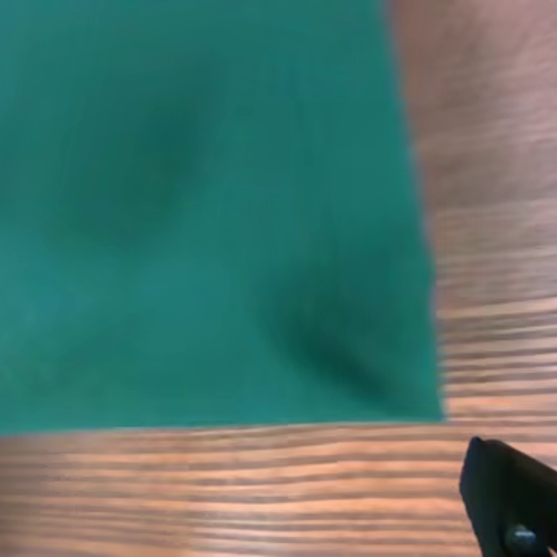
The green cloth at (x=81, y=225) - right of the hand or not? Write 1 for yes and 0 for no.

0

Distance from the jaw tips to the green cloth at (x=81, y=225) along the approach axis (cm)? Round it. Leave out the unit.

9

